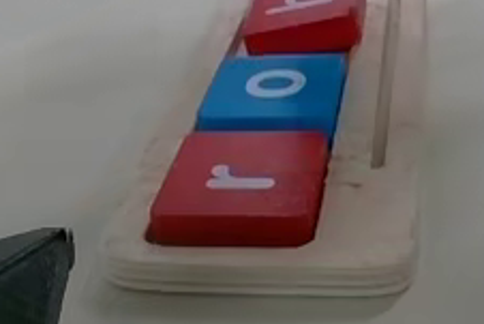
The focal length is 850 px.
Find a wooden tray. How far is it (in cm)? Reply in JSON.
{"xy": [363, 254], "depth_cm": 17.2}
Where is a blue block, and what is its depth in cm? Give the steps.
Position in the image: (266, 93)
Opposite edges: (211, 87), (341, 98)
Size in the image = √((341 - 211)² + (98 - 87)²) = 130 px
Real size ≈ 3.4 cm
Distance from the camera = focal length × real size / size in the image = 850 × 3.4 / 130 = 22.2 cm
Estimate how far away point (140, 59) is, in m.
0.269
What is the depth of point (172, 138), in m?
0.216
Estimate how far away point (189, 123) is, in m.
0.221
